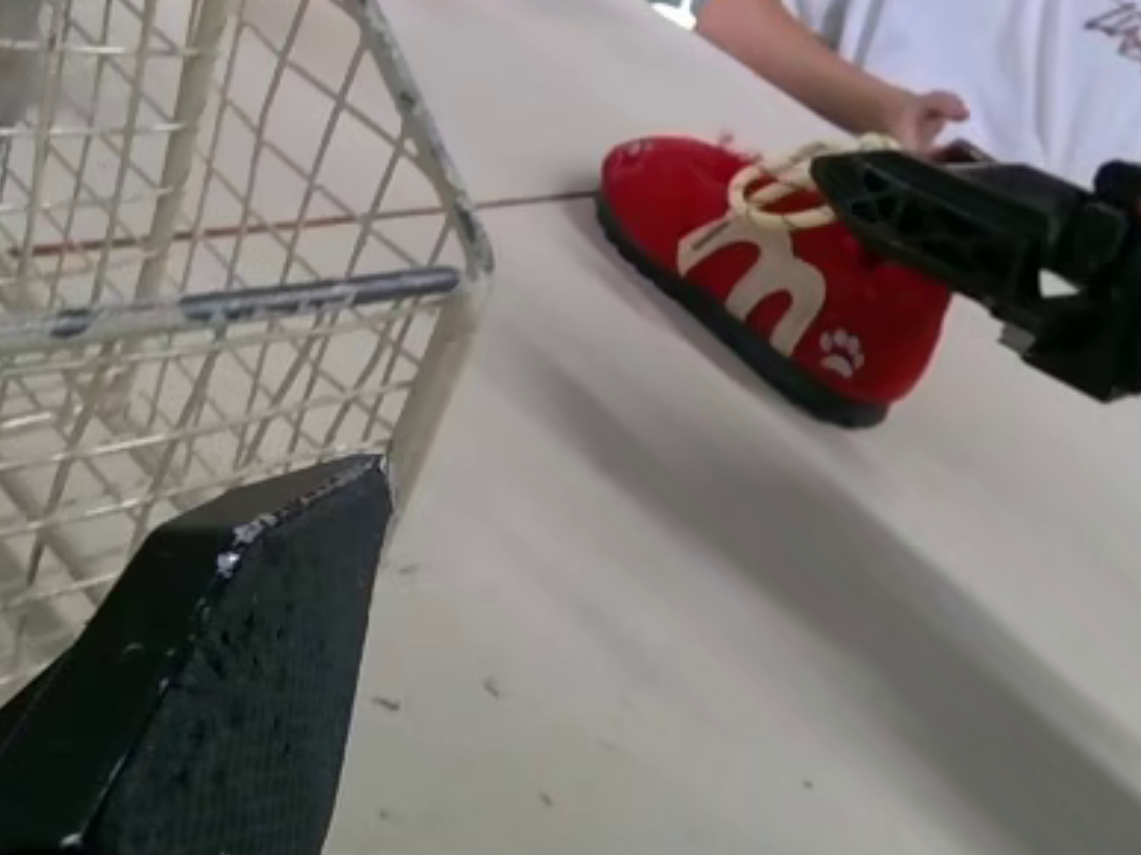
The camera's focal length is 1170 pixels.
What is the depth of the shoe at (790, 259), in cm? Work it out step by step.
Real span ≈ 12.5 cm
Opposite edges: (653, 139), (921, 375)
Span in the image = √((921 - 653)² + (375 - 139)²) = 357 px
Distance from the camera = focal length · real span / span in the image = 1170 · 12.5 / 357 = 41.0 cm
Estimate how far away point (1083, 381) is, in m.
0.285
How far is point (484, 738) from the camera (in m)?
0.217
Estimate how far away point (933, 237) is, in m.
0.291
